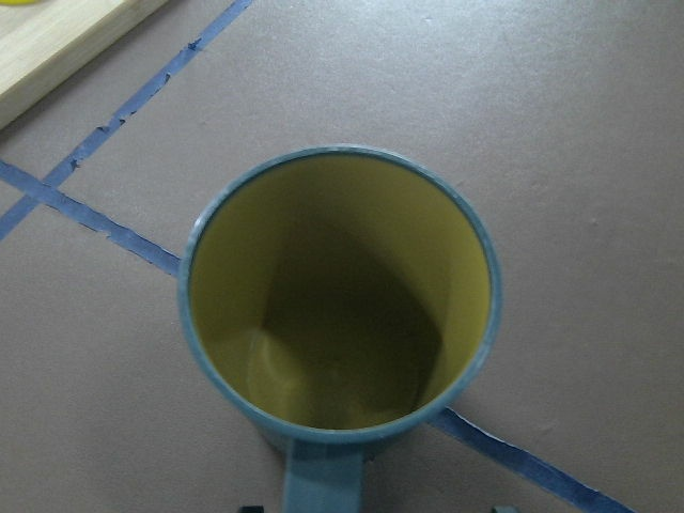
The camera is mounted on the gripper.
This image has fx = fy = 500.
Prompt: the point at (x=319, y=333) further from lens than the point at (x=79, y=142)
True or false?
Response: False

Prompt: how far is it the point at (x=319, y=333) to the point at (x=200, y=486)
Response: Around 7.5 centimetres

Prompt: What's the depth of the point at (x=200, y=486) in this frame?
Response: Around 18.9 centimetres

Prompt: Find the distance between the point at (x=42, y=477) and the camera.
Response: Around 18.8 centimetres

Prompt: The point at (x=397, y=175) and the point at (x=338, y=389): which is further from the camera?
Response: The point at (x=338, y=389)

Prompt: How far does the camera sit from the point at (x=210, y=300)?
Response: Around 14.9 centimetres

